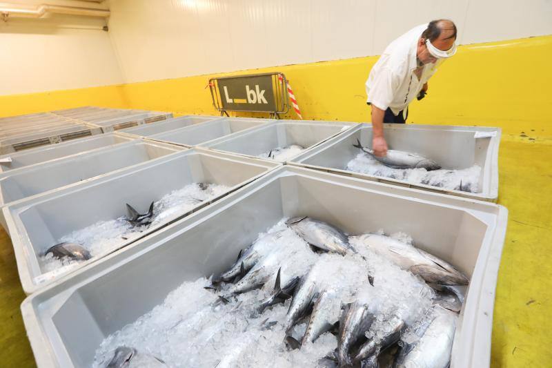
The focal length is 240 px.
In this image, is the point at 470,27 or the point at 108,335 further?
the point at 470,27

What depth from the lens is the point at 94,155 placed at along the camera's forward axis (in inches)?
82.8

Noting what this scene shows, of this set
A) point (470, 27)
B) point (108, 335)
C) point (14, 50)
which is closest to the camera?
point (108, 335)

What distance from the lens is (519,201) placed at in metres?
1.74

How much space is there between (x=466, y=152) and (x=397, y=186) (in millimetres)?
1084

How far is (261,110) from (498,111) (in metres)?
3.10

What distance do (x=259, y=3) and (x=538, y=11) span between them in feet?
11.1

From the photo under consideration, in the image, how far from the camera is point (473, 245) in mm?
900

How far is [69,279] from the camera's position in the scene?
75 centimetres

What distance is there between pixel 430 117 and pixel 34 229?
12.3ft

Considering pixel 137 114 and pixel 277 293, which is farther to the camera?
pixel 137 114

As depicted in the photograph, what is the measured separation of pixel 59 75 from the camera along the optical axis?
743cm

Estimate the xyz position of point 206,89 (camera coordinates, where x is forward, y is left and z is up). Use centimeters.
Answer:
(552, 162, 221)

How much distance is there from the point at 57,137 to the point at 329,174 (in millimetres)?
3237

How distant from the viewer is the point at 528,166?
2059mm

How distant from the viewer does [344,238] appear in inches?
47.6

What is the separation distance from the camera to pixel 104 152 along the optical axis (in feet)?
7.10

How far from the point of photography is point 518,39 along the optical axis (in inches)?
87.2

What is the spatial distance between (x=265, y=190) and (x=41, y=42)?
994 cm

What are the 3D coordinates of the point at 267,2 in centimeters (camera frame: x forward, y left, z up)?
(372, 14, 286)

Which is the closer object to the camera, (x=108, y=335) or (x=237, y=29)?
(x=108, y=335)

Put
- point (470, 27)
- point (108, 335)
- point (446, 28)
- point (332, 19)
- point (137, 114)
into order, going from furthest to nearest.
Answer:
point (137, 114), point (332, 19), point (470, 27), point (446, 28), point (108, 335)

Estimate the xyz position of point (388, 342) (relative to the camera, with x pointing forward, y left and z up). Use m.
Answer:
(0.80, -0.38, -0.54)
